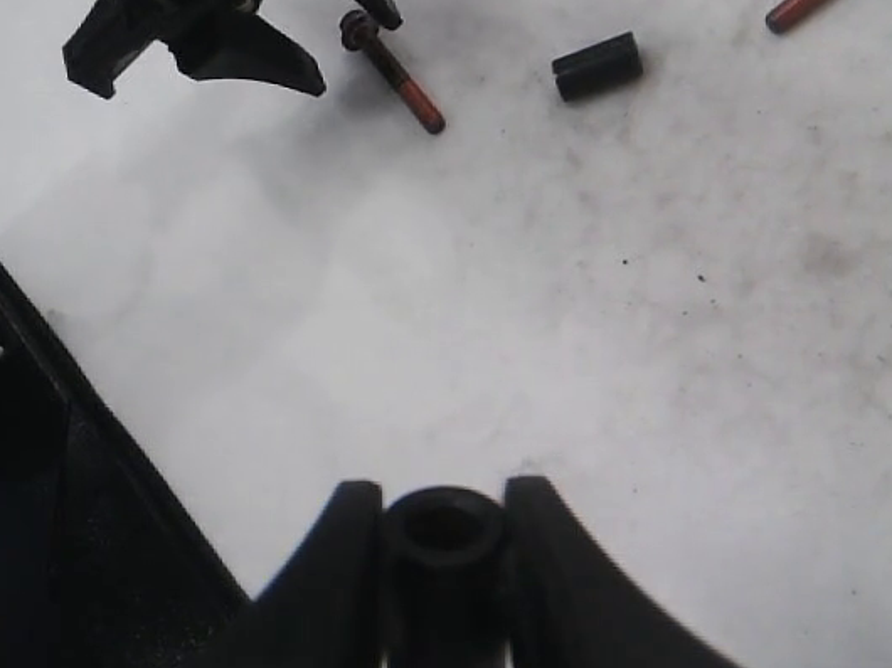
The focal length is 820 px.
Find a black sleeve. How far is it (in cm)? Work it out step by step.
Position in the image: (441, 625)
Opposite edges: (384, 618), (505, 618)
Size in pixels = 505 − 384 = 121 px
True size ≈ 1.6 cm
Depth = focal length × true size / size in pixels = 820 × 1.6 / 121 = 10.8 cm
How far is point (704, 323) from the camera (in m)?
0.304
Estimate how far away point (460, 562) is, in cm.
10.0
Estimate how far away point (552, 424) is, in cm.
31.8
